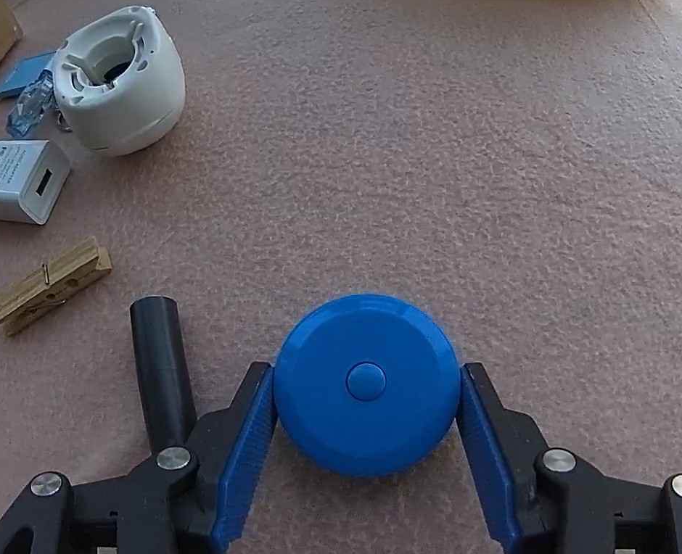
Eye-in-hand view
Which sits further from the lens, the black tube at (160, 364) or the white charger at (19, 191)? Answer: the white charger
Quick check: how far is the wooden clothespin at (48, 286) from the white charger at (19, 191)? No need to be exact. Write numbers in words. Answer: five centimetres
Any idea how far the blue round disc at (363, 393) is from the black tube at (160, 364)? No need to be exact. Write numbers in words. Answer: six centimetres
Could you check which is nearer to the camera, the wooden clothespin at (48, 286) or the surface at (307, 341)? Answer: the surface at (307, 341)
